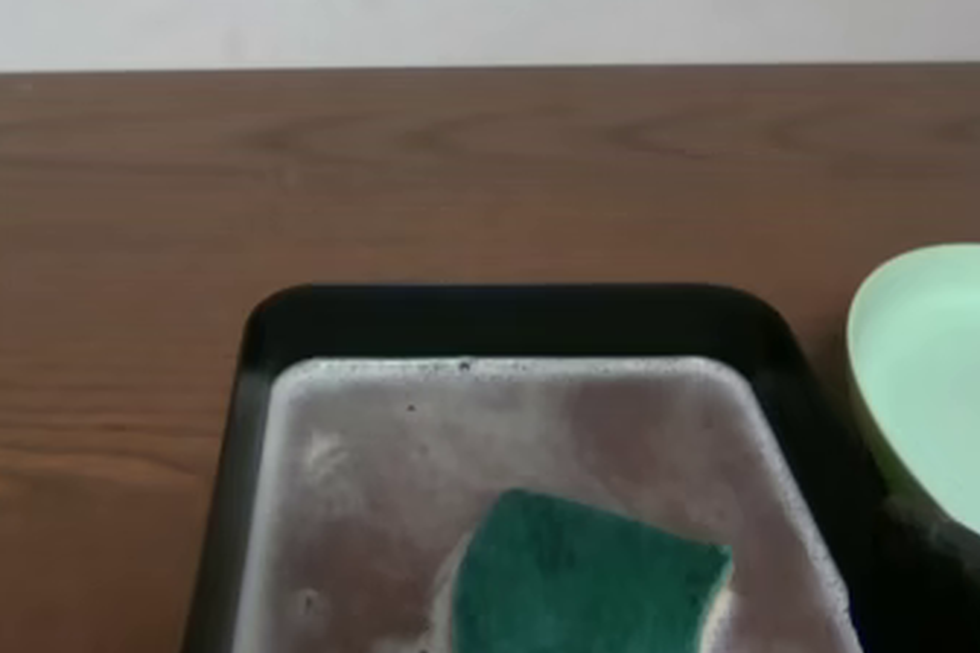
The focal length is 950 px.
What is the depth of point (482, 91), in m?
0.592
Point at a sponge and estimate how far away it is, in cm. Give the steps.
Pixel: (581, 613)
Opposite edges: (453, 602), (700, 646)
Size in the image = √((700 - 453)² + (646 - 602)²) = 251 px
Physical size ≈ 6.3 cm
Depth = focal length · physical size / size in the image = 950 · 6.3 / 251 = 23.8 cm
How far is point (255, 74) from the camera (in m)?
0.608
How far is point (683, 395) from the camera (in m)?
0.340
